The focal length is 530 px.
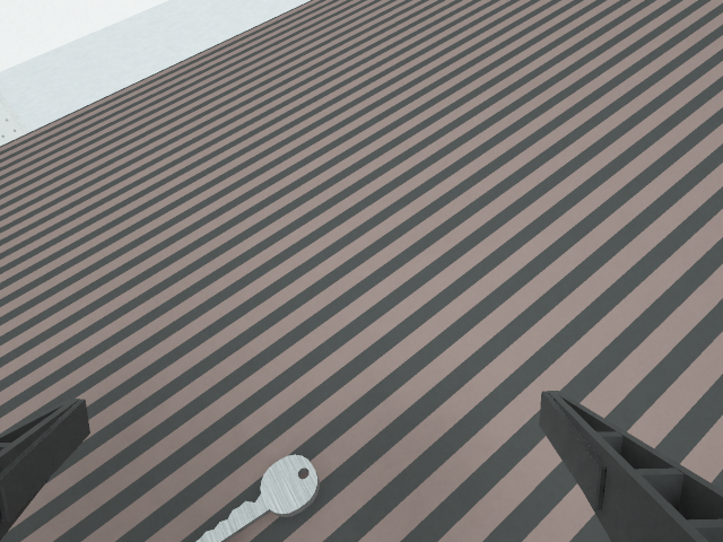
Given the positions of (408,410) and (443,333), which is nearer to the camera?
(408,410)

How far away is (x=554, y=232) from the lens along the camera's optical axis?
24.4 cm

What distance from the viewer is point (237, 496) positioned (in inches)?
7.26

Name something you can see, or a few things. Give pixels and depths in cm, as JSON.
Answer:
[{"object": "key", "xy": [272, 498], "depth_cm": 17.8}]

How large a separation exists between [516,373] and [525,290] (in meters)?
0.042

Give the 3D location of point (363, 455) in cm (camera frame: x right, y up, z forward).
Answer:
(0.1, -6.5, 18.5)

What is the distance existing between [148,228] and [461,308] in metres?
0.199

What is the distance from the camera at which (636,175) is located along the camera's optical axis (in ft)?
0.850

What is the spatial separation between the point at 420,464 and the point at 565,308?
0.086 metres

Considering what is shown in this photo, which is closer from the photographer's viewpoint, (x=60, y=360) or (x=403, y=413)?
(x=403, y=413)

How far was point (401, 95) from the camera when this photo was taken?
14.52 inches

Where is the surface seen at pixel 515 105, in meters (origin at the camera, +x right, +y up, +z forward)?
(0.096, 0.103, 0.328)

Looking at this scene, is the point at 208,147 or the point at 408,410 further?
the point at 208,147

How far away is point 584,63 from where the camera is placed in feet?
1.138

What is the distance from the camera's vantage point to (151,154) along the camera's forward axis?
0.385 metres

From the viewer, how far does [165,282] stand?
0.907 feet

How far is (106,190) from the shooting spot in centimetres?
36.1

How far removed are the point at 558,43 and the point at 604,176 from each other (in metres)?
0.161
